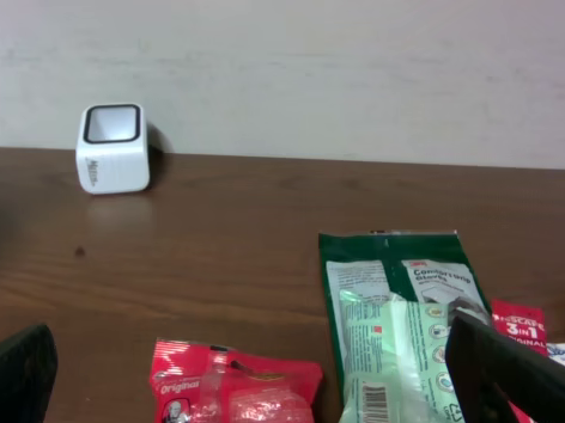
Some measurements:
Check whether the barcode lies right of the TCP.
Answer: yes
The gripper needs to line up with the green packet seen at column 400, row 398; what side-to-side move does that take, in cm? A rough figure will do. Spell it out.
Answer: right nine centimetres
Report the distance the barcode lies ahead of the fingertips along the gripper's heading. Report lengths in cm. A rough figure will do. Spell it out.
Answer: ten centimetres
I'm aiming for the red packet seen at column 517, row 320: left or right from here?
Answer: right
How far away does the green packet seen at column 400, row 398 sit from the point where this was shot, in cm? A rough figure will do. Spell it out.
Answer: twenty-three centimetres
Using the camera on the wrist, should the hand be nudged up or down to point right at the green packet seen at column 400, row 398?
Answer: down
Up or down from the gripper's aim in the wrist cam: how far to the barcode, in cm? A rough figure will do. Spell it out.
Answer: down thirteen centimetres
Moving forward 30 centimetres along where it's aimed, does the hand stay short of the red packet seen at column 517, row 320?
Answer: no
